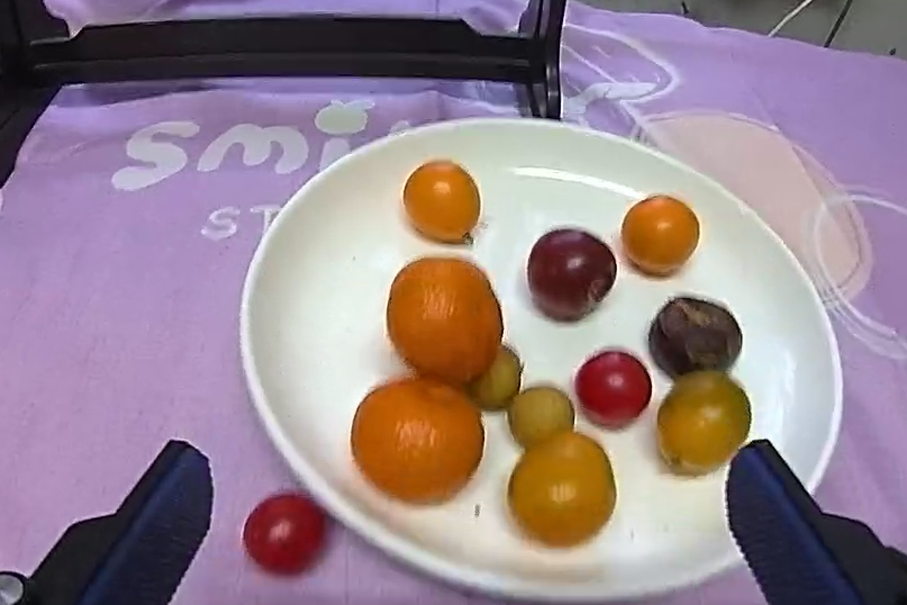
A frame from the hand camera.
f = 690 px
[request] A vertical partition drawn in the image halfway between the red tomato near (287,526) and the small orange near (661,232) splits the picture in two. Which part holds the red tomato near (287,526): left or right?
[reply] Left
[request] Which way, left or right, should the view swing so the shot moves off the red tomato near (287,526) and onto the small orange near (661,232)?
[reply] Right
